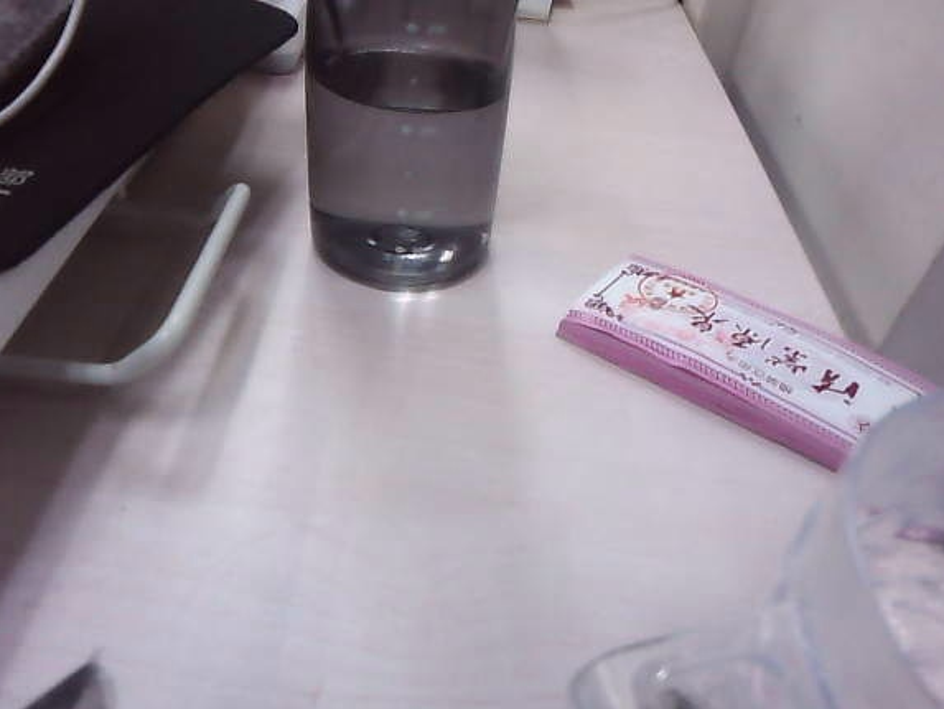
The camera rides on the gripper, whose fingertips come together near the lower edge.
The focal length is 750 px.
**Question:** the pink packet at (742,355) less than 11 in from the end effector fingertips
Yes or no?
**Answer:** Yes.

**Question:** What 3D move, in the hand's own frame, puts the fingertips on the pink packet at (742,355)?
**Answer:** Right by 4.1 in, down by 1.1 in and forward by 6.3 in.

